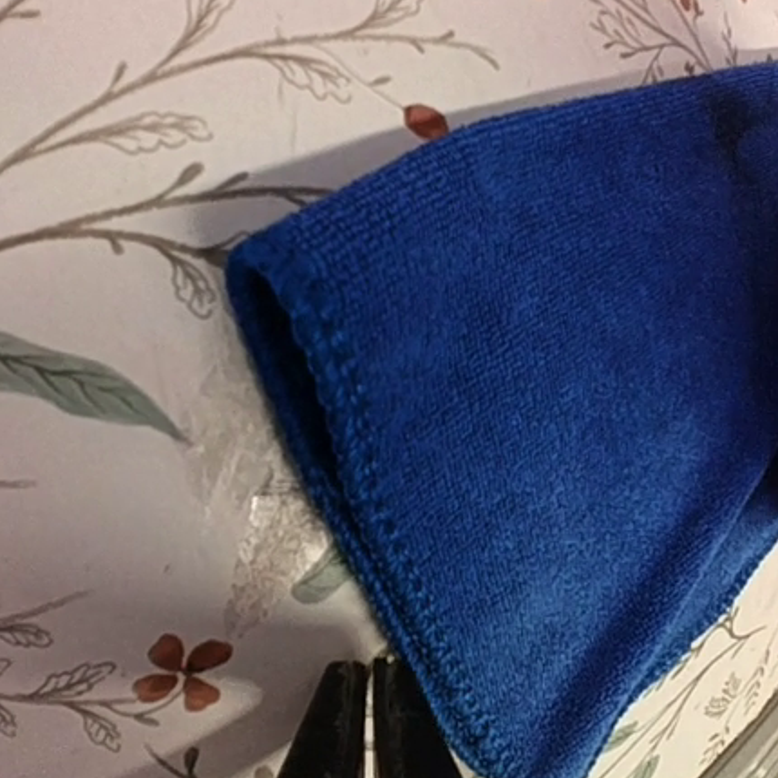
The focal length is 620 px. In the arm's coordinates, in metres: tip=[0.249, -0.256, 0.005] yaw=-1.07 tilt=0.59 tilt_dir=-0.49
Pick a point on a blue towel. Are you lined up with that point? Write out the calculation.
Blue towel: at (567, 355)
Going straight down, the gripper lands at: (360, 676)
Gap right in the image ≈ 0.038 m
Gap up in the image ≈ 0.053 m
Image right, in the arm's axes = (cos(yaw), sin(yaw)) = (cos(-1.07), sin(-1.07)) = (0.480, -0.877)
Image up, in the arm's axes = (-sin(yaw), cos(yaw)) = (0.877, 0.480)
Move = gap right · image right + gap up · image up = 0.038 · (0.480, -0.877) + 0.053 · (0.877, 0.480) = (0.065, -0.008) m
Target = tip + move = (0.249, -0.256) + (0.065, -0.008) = (0.314, -0.264) m
Distance to move = √(0.065² + (-0.008)²) = 0.065 m
Lined up (within 0.02 m)? 0.065 ≥ 0.02, so no
